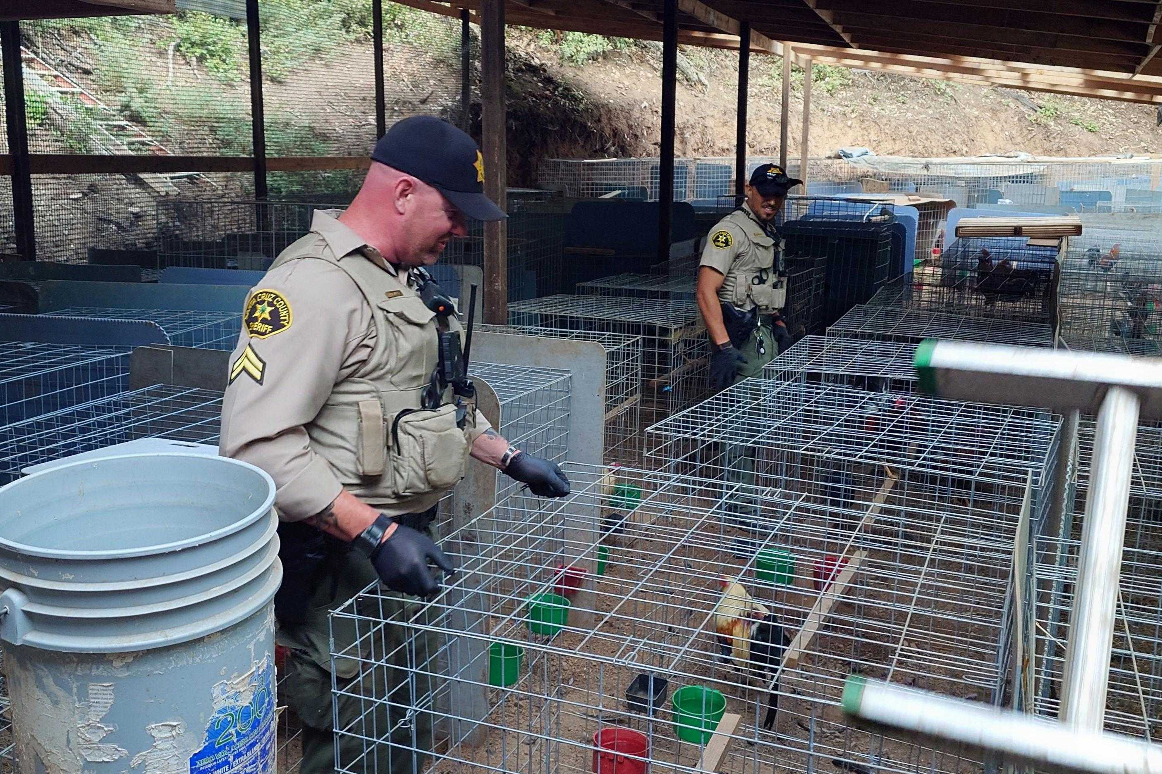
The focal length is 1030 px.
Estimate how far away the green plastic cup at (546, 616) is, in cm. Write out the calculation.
Edge pixels: (548, 592), (548, 635)
Actual size: about 15.4 cm
Apparent size = 635 - 592 = 43 px
Depth = focal length * actual size / apparent size = 1030 * 15.4 / 43 = 368.9 cm
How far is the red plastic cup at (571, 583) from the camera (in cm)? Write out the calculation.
Edge pixels: (572, 566), (565, 597)
Actual size: about 13.1 cm
Apparent size = sqrt((572 - 565)^2 + (597 - 566)^2) = 32 px
Depth = focal length * actual size / apparent size = 1030 * 13.1 / 32 = 421.7 cm
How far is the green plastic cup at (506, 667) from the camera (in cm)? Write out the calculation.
Edge pixels: (506, 643), (506, 687)
Actual size: about 15.4 cm
Apparent size = 687 - 643 = 44 px
Depth = focal length * actual size / apparent size = 1030 * 15.4 / 44 = 360.5 cm
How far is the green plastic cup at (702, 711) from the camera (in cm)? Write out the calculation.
Edge pixels: (698, 685), (698, 744)
Actual size: about 18.3 cm
Apparent size = 744 - 685 = 59 px
Depth = focal length * actual size / apparent size = 1030 * 18.3 / 59 = 319.5 cm
